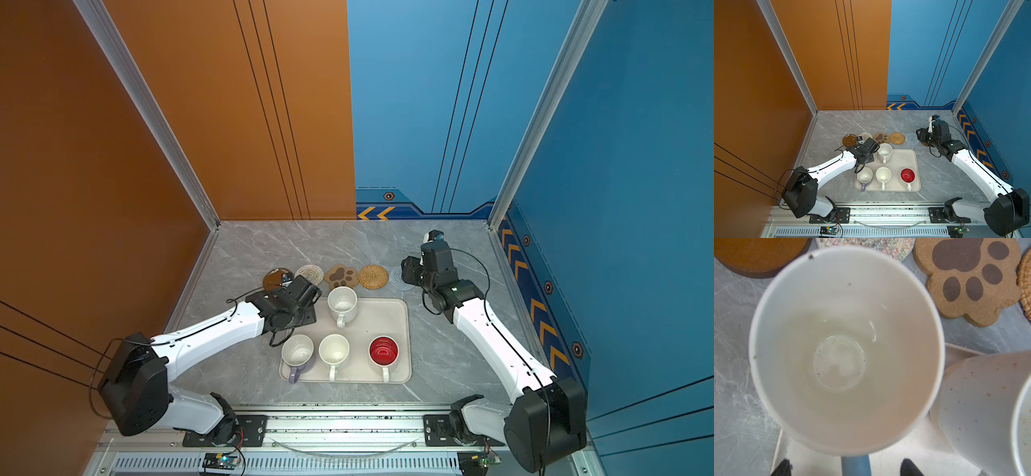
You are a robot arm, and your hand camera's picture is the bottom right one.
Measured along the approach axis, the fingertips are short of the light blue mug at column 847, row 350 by 0.092 metres.
